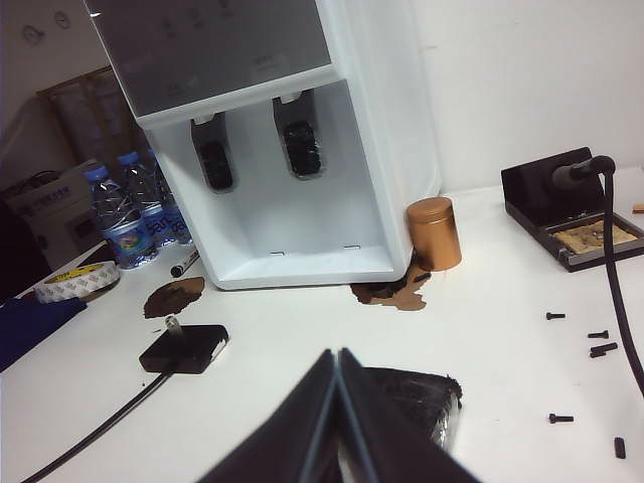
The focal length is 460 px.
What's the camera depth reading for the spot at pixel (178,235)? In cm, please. 78 centimetres
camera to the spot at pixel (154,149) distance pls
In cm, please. 49 centimetres
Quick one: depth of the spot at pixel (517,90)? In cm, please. 56 centimetres
